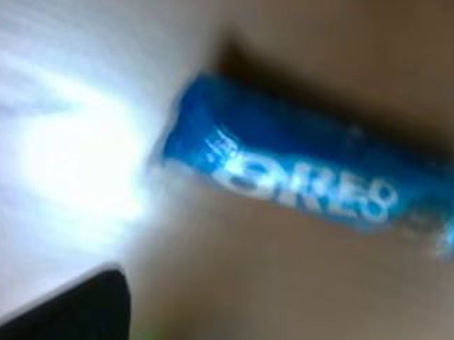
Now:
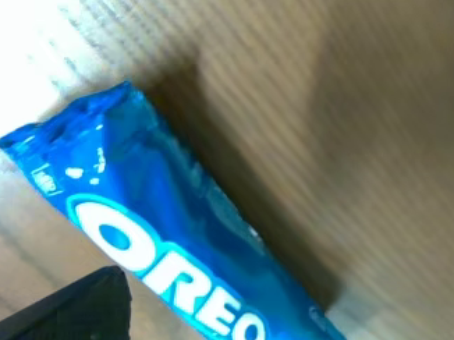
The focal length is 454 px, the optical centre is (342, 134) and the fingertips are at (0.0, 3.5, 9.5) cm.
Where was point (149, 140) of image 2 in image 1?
[240, 99]
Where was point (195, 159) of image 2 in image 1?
[277, 96]
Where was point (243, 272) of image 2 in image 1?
[354, 154]
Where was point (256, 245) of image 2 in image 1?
[355, 135]
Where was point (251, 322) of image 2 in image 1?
[380, 185]
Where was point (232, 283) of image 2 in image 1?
[351, 164]
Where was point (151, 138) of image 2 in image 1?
[240, 98]
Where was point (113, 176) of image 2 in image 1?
[229, 133]
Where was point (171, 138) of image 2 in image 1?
[253, 91]
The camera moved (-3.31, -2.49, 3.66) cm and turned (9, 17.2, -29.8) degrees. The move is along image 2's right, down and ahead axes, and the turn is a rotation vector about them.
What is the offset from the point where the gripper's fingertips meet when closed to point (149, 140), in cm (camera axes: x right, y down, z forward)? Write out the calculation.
Same point in image 1: (240, 99)
Lens distortion: small
Corrected for the turn = (240, 99) rotated by (-9, -17.2, 29.8) degrees = (107, 79)
Disparity in y = 79 - 140 = -61 px
Pixels from centre = 79 - 134 = -55 px
Depth = (focal length * move down - pixels from centre * move ahead) / disparity = (454 * (-2.49) - (-55) * 3.66) / (-61) = (-1130.46 - (-201.3)) / (-61) = -929.16 / (-61) = 15.2 cm
Right of the camera = (x - centre x) * depth / focal length = (149 - 342) * 15.2 / 454 = -6.5 cm
Down from the camera = (y - centre y) * depth / focal length = (140 - 134) * 15.2 / 454 = 0.2 cm
From the fingertips = (right, down, depth) - fingertips = (-6.5, 0.2, 15.2) - (0.0, 3.5, 9.5) = (-6.5, -3.3, 5.7) cm
Would closing now pinch that exact spot? no
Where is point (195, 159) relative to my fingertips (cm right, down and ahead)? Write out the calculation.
Same point in image 1: (277, 96)
Lens distortion: small
Corrected for the turn = (277, 96) rotated by (-9, -17.2, 29.8) degrees = (146, 98)
Disparity in y = 98 - 159 = -61 px
Pixels from centre = 98 - 134 = -36 px
Depth = (focal length * move down - pixels from centre * move ahead) / disparity = (454 * (-2.49) - (-36) * 3.66) / (-61) = (-1130.46 - (-131.76)) / (-61) = -998.7 / (-61) = 16.4 cm
Right of the camera = (x - centre x) * depth / focal length = (195 - 342) * 16.4 / 454 = -5.3 cm
Down from the camera = (y - centre y) * depth / focal length = (159 - 134) * 16.4 / 454 = 0.9 cm
From the fingertips = (right, down, depth) - fingertips = (-5.3, 0.9, 16.4) - (0.0, 3.5, 9.5) = (-5.3, -2.6, 6.9) cm
Would closing now pinch that exact spot? no
